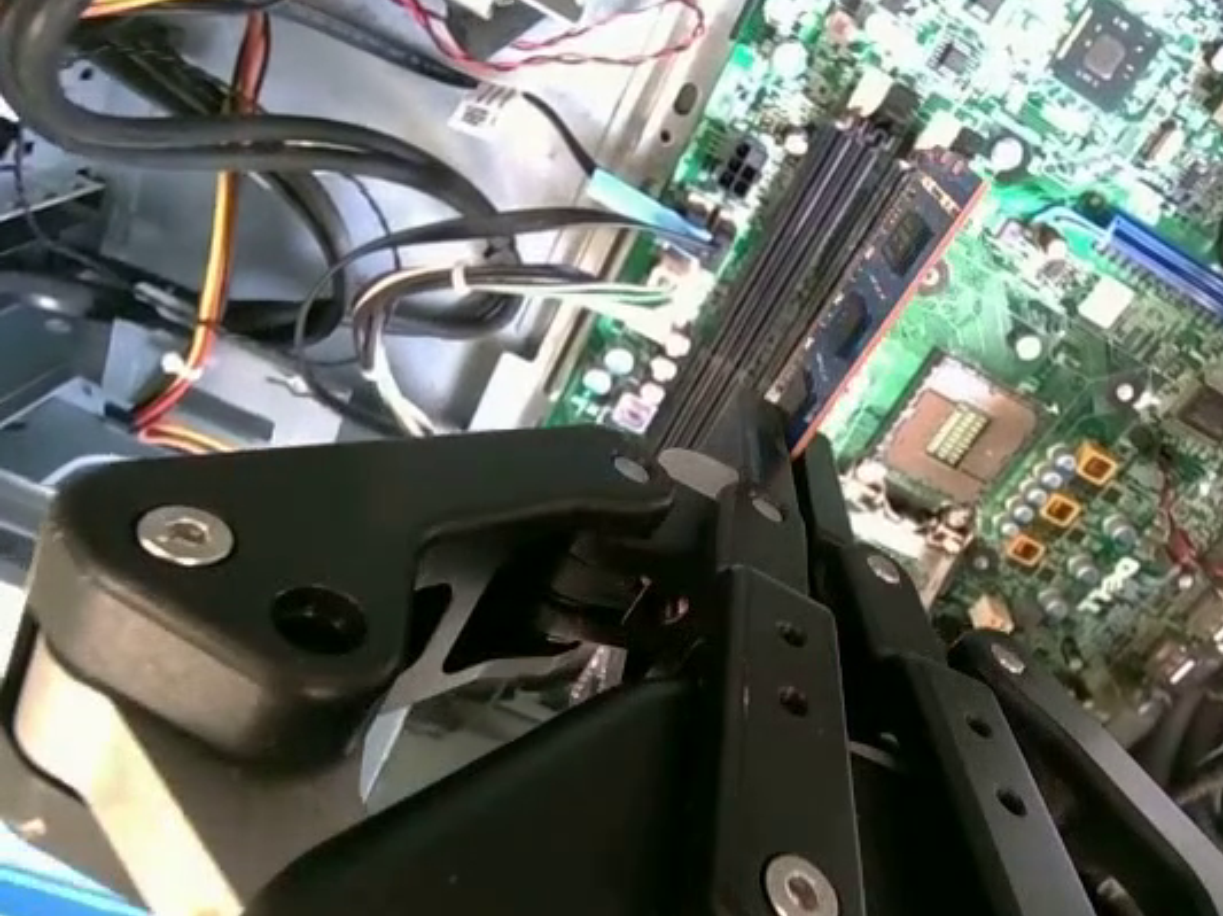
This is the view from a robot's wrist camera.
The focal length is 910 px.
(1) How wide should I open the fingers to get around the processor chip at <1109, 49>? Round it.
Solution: 2 cm.
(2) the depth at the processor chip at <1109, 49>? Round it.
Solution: 24 cm.
